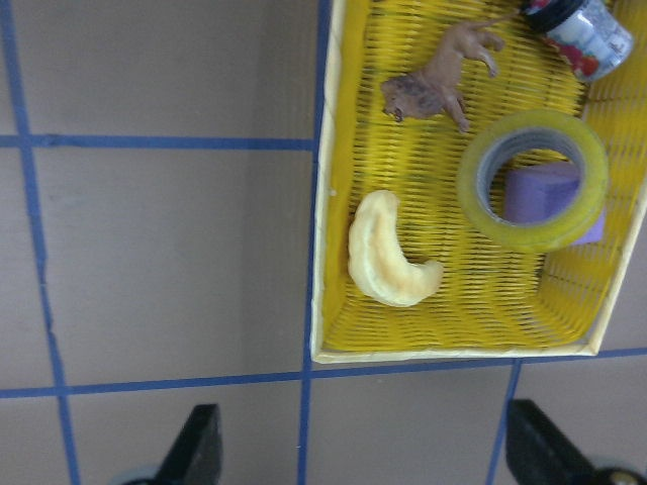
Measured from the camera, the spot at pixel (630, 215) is 0.413 meters away.
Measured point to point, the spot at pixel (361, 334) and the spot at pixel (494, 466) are 0.305 meters apart.
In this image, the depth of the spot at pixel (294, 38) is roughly 0.378 meters.
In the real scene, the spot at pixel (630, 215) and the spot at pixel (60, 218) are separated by 0.494 meters, point to point.
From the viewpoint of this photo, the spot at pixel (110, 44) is 0.359 meters away.
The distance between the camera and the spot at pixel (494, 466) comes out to 0.578 meters.
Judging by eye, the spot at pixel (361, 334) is 0.421 meters from the camera.
